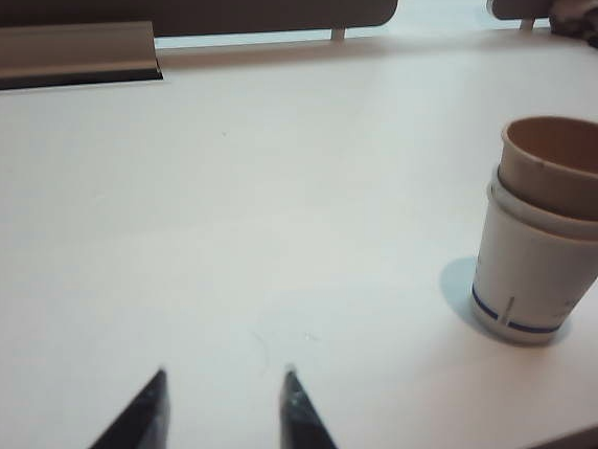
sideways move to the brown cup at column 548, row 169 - Right: 138 millimeters
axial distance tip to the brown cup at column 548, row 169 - 140 millimeters
